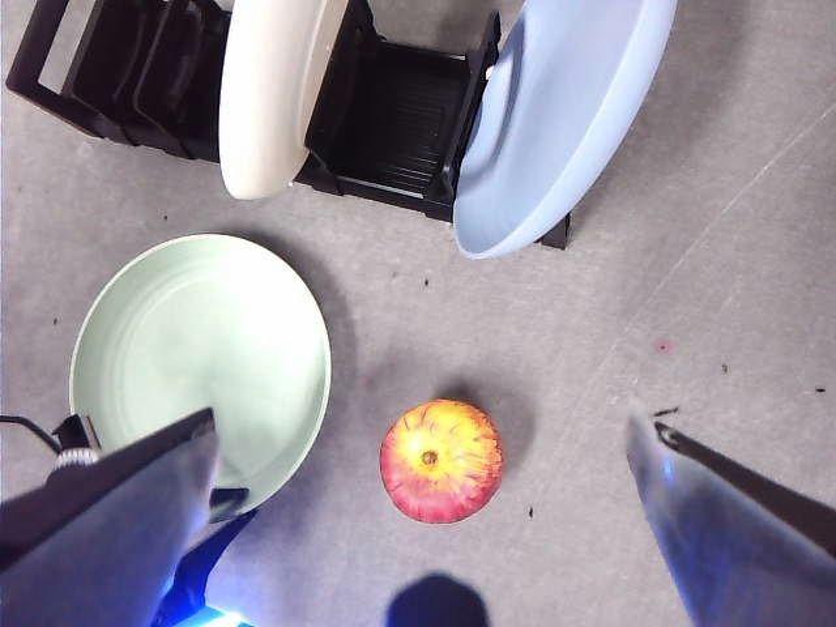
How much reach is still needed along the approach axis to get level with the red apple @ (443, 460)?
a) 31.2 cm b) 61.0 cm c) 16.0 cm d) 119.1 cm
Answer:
c) 16.0 cm
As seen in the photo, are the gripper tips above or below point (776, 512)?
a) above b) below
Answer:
a) above
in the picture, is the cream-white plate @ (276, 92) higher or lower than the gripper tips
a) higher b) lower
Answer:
a) higher
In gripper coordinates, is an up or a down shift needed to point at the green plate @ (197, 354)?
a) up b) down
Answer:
b) down
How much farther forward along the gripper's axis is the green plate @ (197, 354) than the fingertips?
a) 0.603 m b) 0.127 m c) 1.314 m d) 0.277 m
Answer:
d) 0.277 m
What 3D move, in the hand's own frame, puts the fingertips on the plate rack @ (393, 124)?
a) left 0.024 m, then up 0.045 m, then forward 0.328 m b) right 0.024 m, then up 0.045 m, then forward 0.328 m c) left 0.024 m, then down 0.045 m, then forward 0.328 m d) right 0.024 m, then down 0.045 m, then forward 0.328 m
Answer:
a) left 0.024 m, then up 0.045 m, then forward 0.328 m
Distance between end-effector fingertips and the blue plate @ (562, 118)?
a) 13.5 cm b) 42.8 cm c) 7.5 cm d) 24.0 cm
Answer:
d) 24.0 cm
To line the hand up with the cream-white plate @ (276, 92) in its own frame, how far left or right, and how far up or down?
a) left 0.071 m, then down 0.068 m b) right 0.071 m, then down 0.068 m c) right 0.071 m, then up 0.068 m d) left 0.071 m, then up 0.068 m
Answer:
d) left 0.071 m, then up 0.068 m
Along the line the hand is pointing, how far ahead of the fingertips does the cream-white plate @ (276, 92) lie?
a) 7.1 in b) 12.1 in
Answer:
a) 7.1 in
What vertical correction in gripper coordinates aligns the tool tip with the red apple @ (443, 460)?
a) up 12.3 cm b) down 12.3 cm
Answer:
b) down 12.3 cm
